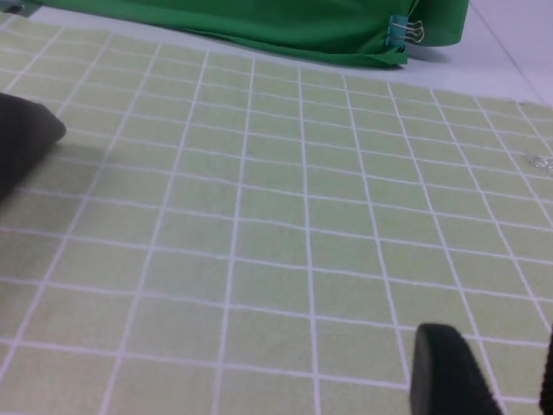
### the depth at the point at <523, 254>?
15.8 in

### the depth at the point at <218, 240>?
14.2 in

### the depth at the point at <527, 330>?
13.3 in

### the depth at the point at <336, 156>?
18.6 in

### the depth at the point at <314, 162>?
18.0 in

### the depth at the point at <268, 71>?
23.4 in

